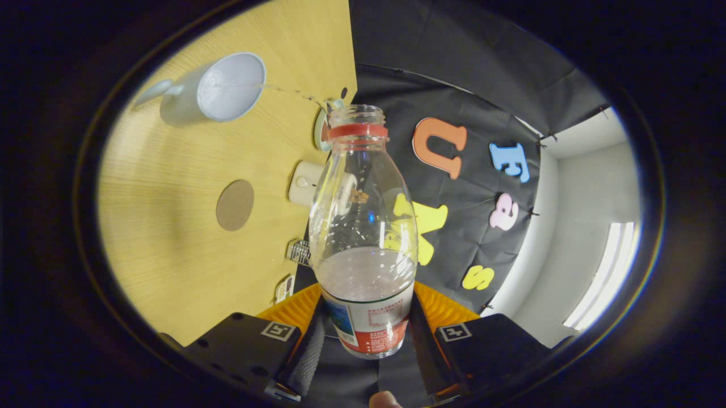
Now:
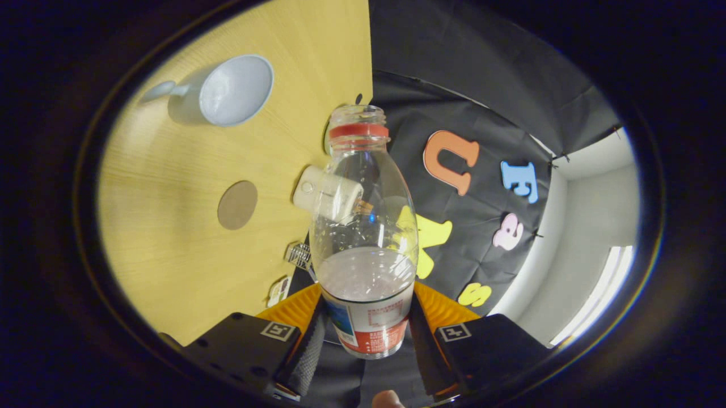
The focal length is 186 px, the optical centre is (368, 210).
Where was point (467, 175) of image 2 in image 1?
[457, 159]
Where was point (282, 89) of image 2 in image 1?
[270, 86]
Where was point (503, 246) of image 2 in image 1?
[500, 226]
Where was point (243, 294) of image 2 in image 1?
[247, 296]
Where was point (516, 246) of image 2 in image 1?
[513, 225]
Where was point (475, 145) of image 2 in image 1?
[462, 129]
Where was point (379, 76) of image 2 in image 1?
[362, 69]
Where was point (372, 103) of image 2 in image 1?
[359, 97]
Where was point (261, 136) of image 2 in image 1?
[253, 133]
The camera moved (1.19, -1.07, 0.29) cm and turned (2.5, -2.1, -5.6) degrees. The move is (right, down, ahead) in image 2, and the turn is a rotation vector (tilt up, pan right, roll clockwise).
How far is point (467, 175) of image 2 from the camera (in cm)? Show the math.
In image 1: (457, 159)
Lens distortion: too large to triangulate
Depth ≈ 86.1 cm
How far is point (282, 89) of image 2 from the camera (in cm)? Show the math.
In image 1: (270, 86)
Lens distortion: too large to triangulate
Depth ≈ 23.3 cm
